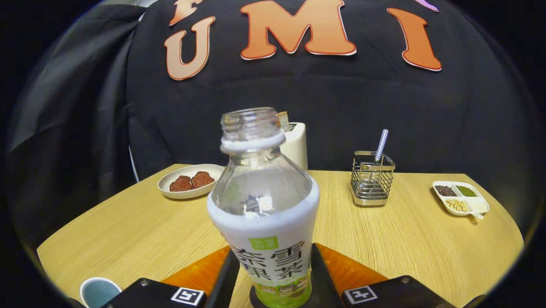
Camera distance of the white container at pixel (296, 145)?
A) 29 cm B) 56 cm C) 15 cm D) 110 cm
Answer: A
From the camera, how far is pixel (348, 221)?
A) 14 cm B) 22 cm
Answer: B
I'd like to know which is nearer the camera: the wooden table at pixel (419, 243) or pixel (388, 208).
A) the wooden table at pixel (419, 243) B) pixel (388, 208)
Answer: A
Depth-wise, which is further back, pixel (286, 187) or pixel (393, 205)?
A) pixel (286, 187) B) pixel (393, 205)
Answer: B
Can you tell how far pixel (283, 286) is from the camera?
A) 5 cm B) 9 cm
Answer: B
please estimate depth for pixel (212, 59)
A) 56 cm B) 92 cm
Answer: A
